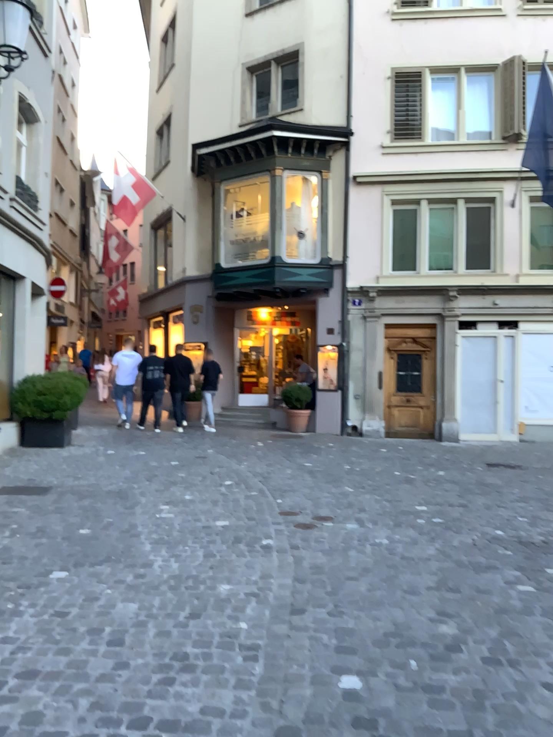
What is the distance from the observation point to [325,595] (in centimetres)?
360

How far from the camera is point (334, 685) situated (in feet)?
8.36

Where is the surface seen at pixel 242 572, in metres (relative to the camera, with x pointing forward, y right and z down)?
(3.99, -0.21, 1.37)

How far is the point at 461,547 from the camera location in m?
4.61

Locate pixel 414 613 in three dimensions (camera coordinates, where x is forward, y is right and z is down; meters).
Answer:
(3.33, 0.75, 1.35)

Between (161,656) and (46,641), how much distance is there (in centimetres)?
58

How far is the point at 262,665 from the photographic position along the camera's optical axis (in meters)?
2.72

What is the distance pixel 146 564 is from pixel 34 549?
0.87 meters

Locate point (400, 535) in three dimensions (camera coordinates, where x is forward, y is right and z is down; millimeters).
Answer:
(4953, 996, 1395)

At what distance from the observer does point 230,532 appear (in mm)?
4988

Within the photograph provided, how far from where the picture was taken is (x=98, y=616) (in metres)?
3.20

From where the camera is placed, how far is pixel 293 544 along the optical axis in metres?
4.71

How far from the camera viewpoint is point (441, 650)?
113 inches

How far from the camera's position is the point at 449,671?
2674mm
